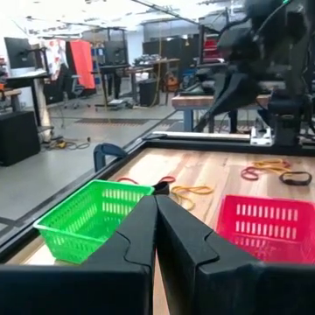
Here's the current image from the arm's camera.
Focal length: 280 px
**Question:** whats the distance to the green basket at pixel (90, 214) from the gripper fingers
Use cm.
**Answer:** 36.2 cm.

